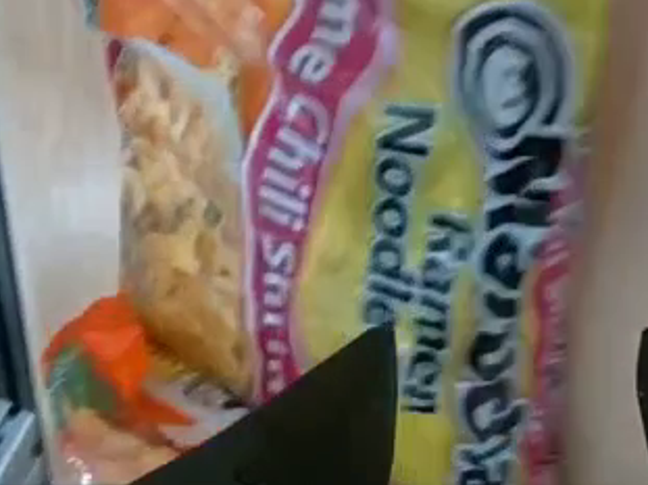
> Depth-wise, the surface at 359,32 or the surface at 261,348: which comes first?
Should be the surface at 359,32.
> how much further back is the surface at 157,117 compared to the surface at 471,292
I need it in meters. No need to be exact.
Around 0.03 m deeper.
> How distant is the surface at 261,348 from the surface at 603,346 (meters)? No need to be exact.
Around 0.07 m, point to point.
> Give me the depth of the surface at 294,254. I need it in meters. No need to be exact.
That's 0.12 m.
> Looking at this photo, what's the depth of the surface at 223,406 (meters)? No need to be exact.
Its depth is about 0.14 m.
